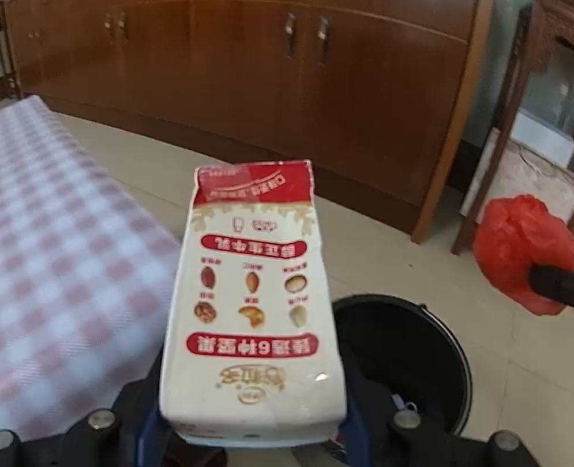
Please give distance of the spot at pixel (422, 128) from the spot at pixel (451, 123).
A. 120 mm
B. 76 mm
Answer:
B. 76 mm
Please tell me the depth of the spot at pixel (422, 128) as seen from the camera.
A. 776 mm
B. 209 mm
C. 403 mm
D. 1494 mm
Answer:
A. 776 mm
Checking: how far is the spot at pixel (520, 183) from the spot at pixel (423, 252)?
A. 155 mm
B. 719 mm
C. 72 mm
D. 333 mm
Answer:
D. 333 mm
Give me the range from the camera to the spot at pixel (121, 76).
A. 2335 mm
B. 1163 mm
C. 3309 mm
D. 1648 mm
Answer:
B. 1163 mm
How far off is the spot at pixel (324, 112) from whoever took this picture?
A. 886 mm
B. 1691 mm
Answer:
A. 886 mm
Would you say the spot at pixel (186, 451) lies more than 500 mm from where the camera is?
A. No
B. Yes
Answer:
A. No
